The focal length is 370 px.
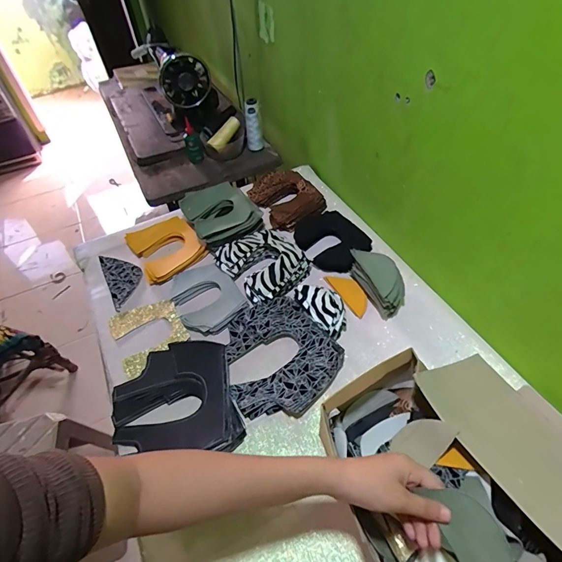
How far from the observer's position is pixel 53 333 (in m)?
1.57

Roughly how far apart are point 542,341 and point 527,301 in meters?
0.07

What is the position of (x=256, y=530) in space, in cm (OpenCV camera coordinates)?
(-3.2, 32.8, 48.6)

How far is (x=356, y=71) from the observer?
672mm

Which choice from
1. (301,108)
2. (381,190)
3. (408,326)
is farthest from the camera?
(301,108)

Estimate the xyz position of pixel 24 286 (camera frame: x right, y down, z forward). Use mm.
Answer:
(-1213, 27, 1753)

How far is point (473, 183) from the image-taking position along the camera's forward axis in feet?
1.78

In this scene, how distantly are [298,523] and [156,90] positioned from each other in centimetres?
132.7

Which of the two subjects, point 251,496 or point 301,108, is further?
point 301,108

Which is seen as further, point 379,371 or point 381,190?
point 381,190

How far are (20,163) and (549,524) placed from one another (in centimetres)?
291.9

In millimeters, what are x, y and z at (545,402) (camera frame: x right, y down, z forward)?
(389, 179, 544)

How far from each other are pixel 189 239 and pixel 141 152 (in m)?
0.42

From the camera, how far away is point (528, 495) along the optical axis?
1.338 feet

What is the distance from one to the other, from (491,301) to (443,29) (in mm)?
389

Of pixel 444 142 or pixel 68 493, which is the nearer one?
pixel 68 493

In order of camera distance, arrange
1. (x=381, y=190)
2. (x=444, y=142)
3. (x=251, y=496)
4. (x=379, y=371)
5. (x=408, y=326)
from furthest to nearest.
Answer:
1. (x=381, y=190)
2. (x=408, y=326)
3. (x=444, y=142)
4. (x=379, y=371)
5. (x=251, y=496)

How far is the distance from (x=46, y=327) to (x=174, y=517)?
1.56 metres

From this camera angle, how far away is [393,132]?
2.123ft

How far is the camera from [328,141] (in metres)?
0.88

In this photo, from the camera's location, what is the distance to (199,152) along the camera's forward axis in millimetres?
1020

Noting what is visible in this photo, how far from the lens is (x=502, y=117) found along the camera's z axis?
457mm

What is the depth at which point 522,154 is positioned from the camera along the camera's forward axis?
450 mm
